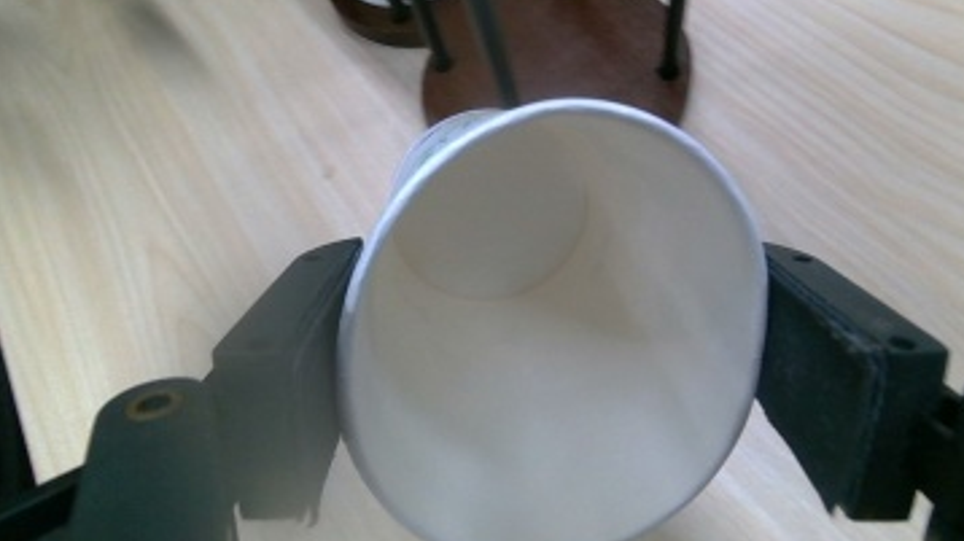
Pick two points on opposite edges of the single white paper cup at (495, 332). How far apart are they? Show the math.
True size ≈ 6.1 cm
Edge pixels: (340, 332), (763, 332)
Apparent size = 763 - 340 = 423 px
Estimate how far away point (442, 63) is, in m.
0.24
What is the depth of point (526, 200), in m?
0.14
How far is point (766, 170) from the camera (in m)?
0.21
